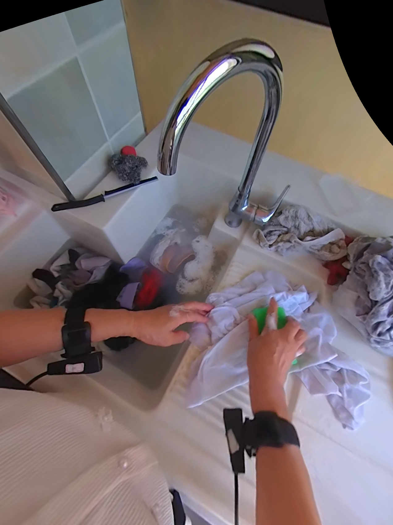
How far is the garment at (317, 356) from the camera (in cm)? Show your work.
Edge pixels: (186, 386), (370, 386)
Actual size across the view ≈ 35.2 cm
Apparent size = 370 - 186 = 184 px
Focal length ≈ 210 px
Depth = focal length * actual size / apparent size = 210 * 35.2 / 184 = 40.2 cm
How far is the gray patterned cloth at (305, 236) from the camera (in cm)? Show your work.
Edge pixels: (252, 234), (347, 249)
Actual size across the view ≈ 20.8 cm
Apparent size = sqrt((347 - 252)^2 + (249 - 234)^2) = 96 px
Depth = focal length * actual size / apparent size = 210 * 20.8 / 96 = 45.5 cm
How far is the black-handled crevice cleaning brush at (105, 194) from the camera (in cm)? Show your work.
Edge pixels: (50, 210), (157, 180)
Actual size across the view ≈ 22.9 cm
Apparent size = sqrt((157 - 50)^2 + (210 - 180)^2) = 111 px
Depth = focal length * actual size / apparent size = 210 * 22.9 / 111 = 43.3 cm
